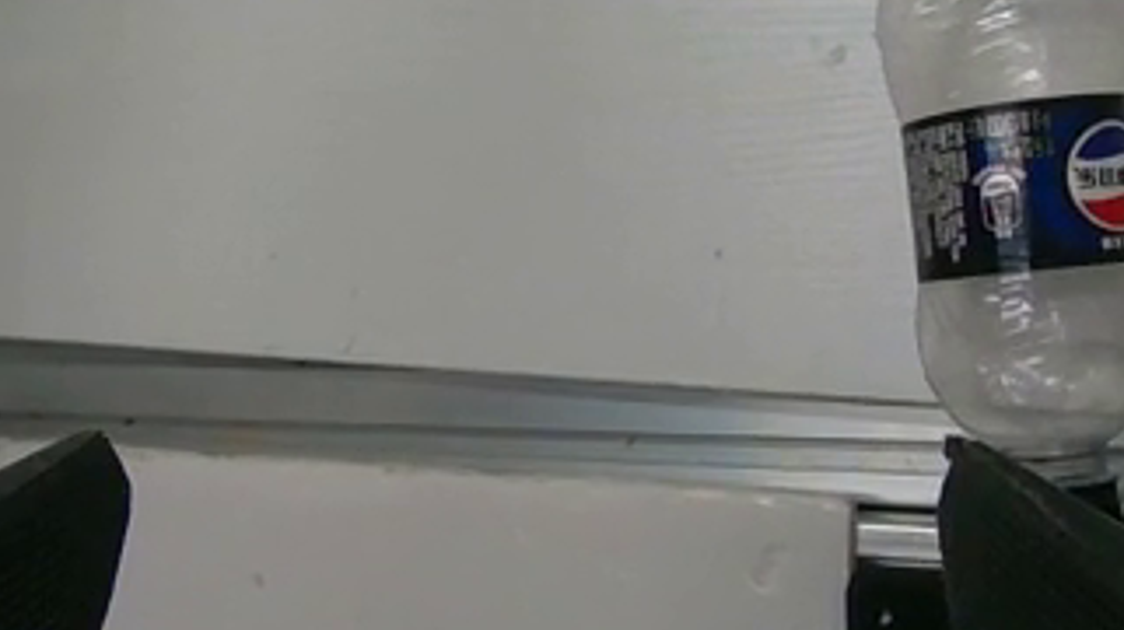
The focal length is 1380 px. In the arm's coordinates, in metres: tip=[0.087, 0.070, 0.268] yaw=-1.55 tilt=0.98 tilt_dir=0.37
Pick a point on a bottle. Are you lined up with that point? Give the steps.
Bottle: pixel (1010, 36)
Spot straight below the gripper: (954, 379)
Gap right in the picture ≈ 0.016 m
Gap up in the picture ≈ 0.083 m
Picture right, in the arm's axes = (cos(yaw), sin(yaw)) = (cos(-1.55), sin(-1.55)) = (0.021, -1.000)
Picture up, in the arm's axes = (-sin(yaw), cos(yaw)) = (1.000, 0.021)
Move = gap right * picture right + gap up * picture up = 0.016 * (0.021, -1.000) + 0.083 * (1.000, 0.021) = (0.083, -0.014) m
Goal = tip + move = (0.087, 0.070) + (0.083, -0.014) = (0.170, 0.056) m
Distance to move = sqrt(0.083^2 + (-0.014)^2) = 0.084 m
Lined up (within 0.02 m)? 0.084 >= 0.02, so no
